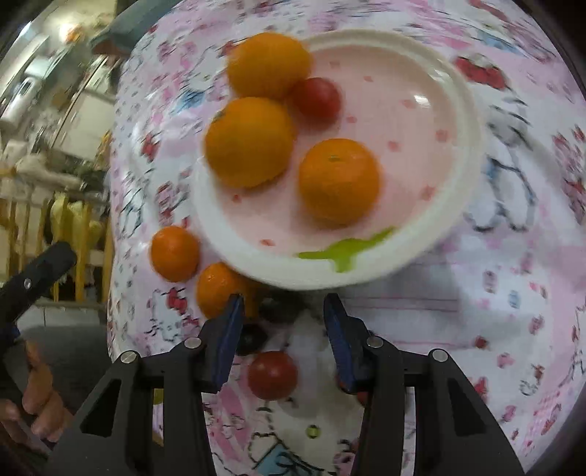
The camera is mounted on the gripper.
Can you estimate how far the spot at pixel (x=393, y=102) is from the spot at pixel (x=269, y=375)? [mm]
roughly 184 millimetres
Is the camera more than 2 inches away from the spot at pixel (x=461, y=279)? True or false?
True.
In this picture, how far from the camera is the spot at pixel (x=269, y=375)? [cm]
10.9 centimetres.
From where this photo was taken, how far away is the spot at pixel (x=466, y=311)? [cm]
About 7.5 centimetres from the camera.
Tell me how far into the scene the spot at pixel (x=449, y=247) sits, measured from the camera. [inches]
The depth is 3.3 inches.
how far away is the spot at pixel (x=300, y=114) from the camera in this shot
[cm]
Depth: 13.7 centimetres.
